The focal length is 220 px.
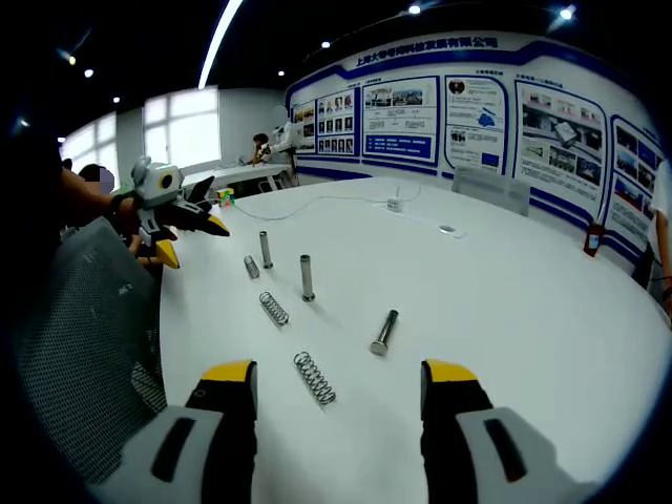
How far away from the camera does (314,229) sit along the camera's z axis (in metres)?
0.479

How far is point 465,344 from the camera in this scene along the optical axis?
0.197 m

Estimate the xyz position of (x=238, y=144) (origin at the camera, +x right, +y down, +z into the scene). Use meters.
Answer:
(-2.029, -2.307, 3.693)

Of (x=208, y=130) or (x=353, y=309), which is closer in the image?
(x=353, y=309)

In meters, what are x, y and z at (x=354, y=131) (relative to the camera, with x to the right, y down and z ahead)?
(0.208, -1.810, 2.777)

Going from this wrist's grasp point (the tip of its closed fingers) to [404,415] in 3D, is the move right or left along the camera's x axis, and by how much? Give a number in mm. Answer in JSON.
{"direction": "right", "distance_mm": 48}

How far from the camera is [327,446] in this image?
0.385 ft

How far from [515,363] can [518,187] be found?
1042mm

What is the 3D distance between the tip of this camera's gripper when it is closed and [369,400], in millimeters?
64

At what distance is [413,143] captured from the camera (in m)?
2.149

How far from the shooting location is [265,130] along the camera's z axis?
3908 mm

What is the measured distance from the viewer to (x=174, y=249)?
1.322 feet

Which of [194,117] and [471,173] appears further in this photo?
[194,117]

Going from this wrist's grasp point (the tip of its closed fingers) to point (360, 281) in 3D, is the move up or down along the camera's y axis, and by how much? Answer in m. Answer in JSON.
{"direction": "up", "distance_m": 0.030}

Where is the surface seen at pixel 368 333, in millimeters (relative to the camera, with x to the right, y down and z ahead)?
(30, 78, 222)

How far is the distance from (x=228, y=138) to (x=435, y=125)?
3736mm

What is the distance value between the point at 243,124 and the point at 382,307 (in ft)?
15.611

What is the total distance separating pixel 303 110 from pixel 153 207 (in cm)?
428.3

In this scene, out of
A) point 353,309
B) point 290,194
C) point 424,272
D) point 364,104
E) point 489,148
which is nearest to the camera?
point 353,309

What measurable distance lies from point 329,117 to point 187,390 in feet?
12.466

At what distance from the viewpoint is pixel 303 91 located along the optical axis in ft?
10.792

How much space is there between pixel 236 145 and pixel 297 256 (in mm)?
4480

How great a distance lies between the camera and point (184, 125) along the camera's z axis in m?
2.812

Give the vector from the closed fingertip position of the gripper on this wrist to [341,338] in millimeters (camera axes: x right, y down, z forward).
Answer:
(-2, 20, 91)

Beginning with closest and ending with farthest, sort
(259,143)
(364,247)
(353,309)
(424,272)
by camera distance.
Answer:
(353,309), (424,272), (364,247), (259,143)

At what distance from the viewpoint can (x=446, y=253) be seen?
384 millimetres

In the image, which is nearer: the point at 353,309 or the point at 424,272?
the point at 353,309
